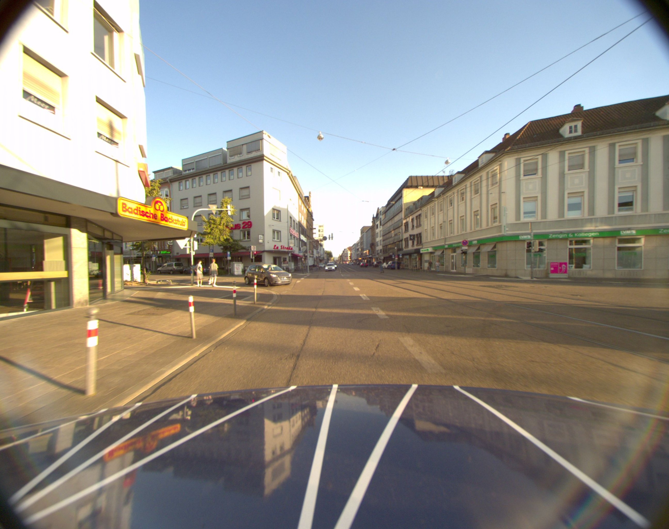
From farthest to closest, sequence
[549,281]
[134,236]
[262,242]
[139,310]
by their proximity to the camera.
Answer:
[262,242]
[549,281]
[134,236]
[139,310]

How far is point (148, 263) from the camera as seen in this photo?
4406 cm

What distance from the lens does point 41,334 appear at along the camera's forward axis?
5.06 metres

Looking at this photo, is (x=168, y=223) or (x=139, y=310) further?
(x=168, y=223)

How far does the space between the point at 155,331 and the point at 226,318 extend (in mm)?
1762

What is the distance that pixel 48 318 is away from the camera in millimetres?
6104

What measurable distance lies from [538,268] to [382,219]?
59.4 m

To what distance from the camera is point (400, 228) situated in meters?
56.3

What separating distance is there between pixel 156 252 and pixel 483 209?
46.2 meters

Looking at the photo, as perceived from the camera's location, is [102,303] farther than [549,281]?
No

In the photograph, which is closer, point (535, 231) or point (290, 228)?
point (535, 231)

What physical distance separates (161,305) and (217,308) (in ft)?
6.76

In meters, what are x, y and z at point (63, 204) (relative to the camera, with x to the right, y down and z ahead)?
(-5.89, -1.35, 5.07)

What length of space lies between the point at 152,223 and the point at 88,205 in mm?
1953

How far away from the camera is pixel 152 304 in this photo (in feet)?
27.7

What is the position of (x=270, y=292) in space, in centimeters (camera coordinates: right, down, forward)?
(-364, 142, 1310)

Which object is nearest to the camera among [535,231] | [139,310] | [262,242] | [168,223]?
[139,310]

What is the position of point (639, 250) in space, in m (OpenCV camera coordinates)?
(23.19, -1.22, 17.93)

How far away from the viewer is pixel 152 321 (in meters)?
6.38

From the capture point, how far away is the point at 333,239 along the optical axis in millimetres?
36758

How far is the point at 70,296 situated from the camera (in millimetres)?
6678

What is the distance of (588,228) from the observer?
749 inches

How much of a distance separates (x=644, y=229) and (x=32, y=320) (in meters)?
33.0
